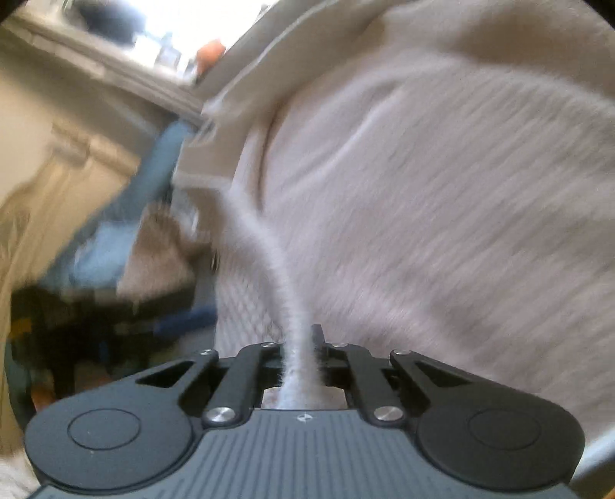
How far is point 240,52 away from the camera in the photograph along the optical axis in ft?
4.320

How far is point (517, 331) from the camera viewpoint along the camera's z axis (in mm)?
126

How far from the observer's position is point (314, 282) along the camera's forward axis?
262 millimetres

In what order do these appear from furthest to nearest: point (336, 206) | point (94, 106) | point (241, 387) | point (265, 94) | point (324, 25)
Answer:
1. point (94, 106)
2. point (265, 94)
3. point (324, 25)
4. point (336, 206)
5. point (241, 387)

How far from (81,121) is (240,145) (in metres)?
1.633

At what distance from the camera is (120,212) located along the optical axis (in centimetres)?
88.7

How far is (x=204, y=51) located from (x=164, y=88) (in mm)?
352

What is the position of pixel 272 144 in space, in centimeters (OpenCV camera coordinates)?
(-5.9, -19.8, 44.2)

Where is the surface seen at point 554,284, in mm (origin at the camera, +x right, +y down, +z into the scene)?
(142, 12, 120)

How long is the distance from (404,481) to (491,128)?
9.50 inches

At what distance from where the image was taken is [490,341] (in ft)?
0.450

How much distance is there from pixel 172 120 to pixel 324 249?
5.660 feet

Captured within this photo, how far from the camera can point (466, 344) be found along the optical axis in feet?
0.488

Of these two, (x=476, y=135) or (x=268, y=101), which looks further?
(x=268, y=101)

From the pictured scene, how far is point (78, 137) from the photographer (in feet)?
3.737

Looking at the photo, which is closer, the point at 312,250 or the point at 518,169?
the point at 518,169

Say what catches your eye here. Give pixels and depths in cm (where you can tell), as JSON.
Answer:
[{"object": "coat", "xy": [423, 230], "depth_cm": 20.2}, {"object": "cream headboard", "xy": [46, 184]}, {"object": "blue duvet", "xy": [162, 154], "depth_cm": 105.0}]

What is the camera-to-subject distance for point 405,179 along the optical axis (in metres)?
0.231
